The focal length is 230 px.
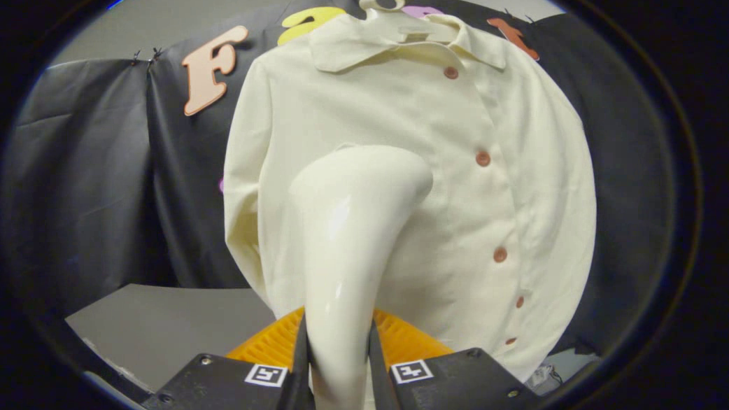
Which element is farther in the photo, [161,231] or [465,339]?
[161,231]

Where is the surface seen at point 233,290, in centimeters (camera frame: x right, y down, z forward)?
(-24.4, 18.6, 35.3)

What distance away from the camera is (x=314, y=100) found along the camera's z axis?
17.0 cm

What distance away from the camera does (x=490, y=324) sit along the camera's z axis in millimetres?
174

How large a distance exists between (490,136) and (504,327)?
0.733ft

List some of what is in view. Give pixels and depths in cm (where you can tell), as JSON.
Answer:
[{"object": "hanger", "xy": [383, 18]}, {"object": "shirt", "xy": [448, 196], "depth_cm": 17.6}]

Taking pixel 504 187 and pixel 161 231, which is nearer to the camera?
pixel 504 187

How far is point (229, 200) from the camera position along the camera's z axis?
6.81 inches

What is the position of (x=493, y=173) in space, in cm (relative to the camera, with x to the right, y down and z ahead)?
(11.2, -3.1, 17.5)

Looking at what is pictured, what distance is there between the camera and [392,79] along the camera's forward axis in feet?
0.550

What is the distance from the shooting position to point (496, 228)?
0.581ft

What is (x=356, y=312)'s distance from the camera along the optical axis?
101 mm

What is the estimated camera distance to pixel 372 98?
16.9cm

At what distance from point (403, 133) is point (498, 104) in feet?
0.364

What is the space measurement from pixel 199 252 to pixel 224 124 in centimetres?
44.7

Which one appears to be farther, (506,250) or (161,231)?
(161,231)

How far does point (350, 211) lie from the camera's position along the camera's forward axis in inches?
4.60

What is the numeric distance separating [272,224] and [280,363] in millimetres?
132
